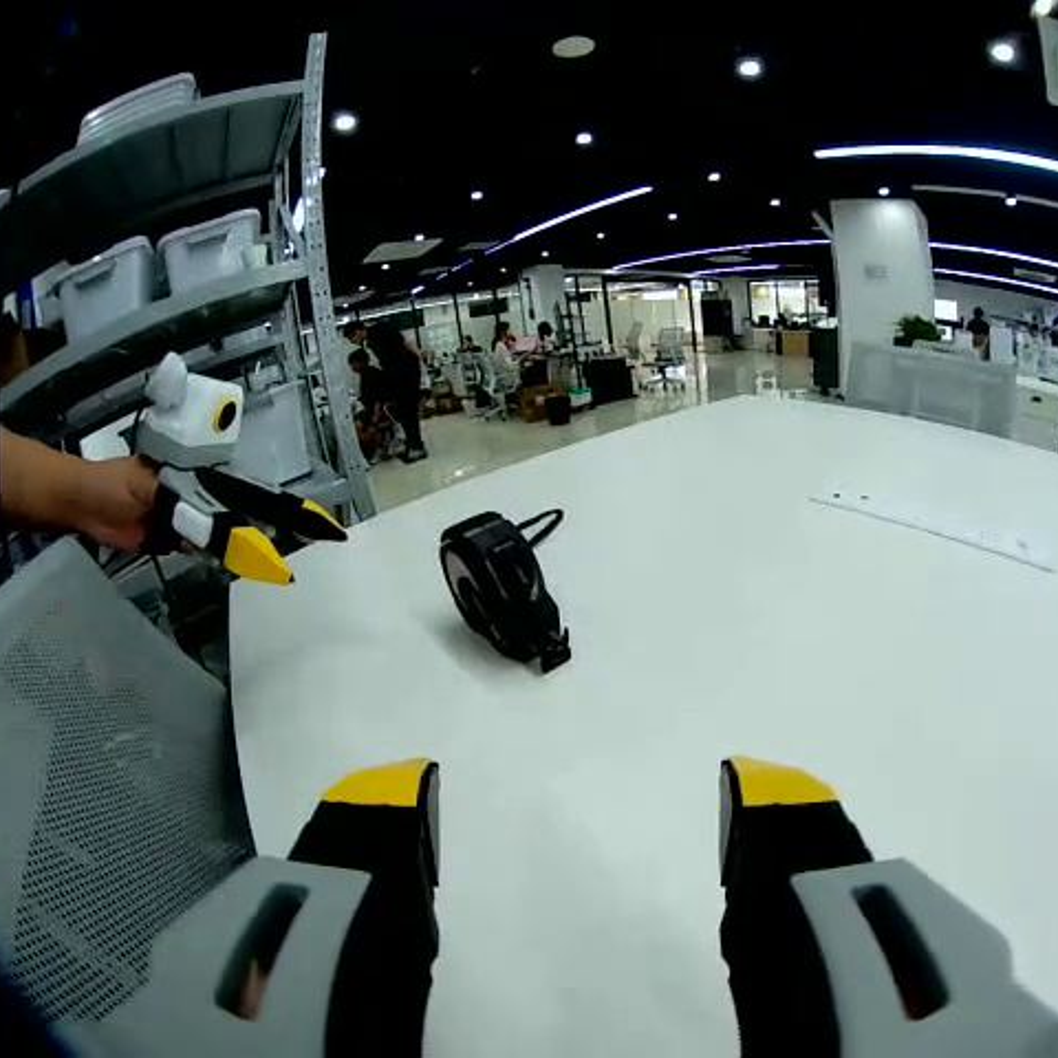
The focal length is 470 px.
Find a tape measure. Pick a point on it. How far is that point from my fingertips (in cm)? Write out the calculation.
Where the fingertips would meet: pixel (596, 757), depth ≈ 12.5 cm
Tape measure: pixel (499, 583), depth ≈ 28.3 cm
Ahead = object depth − fingertip depth = 28.3 − 12.5 = 15.8 cm
Right of the fingertips ≈ -5.5 cm
Down from the fingertips ≈ -3.8 cm
Total distance = √(ahead² + right² + down²) = √(15.8² + (-5.5)² + (-3.8)²) = 17.2 cm
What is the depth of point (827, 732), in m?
0.208
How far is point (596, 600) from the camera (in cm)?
35.6
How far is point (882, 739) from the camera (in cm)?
19.3
